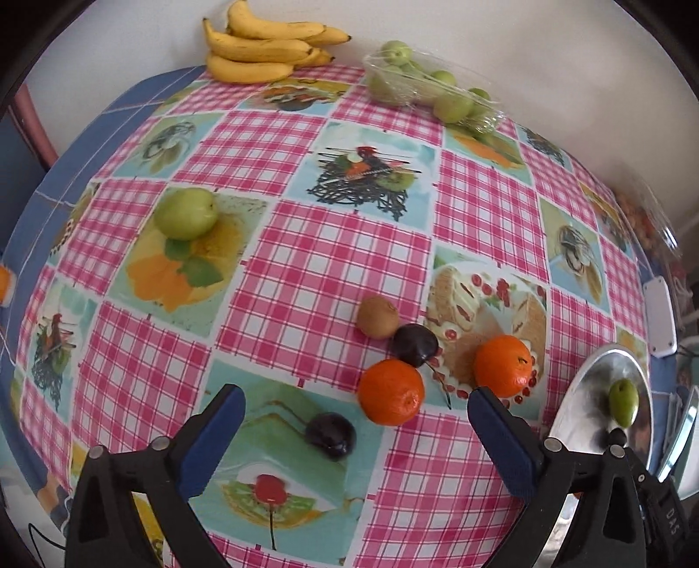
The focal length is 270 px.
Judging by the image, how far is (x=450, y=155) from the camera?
0.757ft

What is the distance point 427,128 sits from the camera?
0.242 metres

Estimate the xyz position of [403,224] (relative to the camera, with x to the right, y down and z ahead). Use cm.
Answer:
(3.7, -6.3, 19.4)

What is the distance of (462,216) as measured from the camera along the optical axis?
0.207m

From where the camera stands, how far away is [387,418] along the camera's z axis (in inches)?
5.03

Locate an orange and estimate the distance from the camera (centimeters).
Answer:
(391, 392), 12.7 centimeters

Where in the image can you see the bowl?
(581, 406)

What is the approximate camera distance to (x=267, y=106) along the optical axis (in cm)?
23.4

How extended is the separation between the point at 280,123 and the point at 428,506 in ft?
1.156

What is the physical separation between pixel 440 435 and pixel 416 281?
10.4cm

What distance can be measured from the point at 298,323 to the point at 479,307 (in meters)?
0.126

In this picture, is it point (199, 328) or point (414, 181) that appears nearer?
point (199, 328)

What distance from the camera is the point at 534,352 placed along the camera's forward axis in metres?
0.174

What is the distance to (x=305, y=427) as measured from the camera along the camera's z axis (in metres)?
0.143

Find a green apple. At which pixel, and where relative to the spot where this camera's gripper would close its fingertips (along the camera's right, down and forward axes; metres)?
(186, 214), offset (-0.113, -0.097, 0.017)

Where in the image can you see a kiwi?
(378, 317)

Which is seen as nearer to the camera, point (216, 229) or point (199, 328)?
point (199, 328)

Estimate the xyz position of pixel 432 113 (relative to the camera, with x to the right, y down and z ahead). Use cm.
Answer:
(9.3, -23.1, 24.9)

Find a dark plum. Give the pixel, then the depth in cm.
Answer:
[331,435], 12.3 cm

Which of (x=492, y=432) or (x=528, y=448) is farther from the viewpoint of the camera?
(x=492, y=432)

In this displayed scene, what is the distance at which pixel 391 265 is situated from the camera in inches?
7.16

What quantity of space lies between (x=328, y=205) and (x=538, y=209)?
223 mm
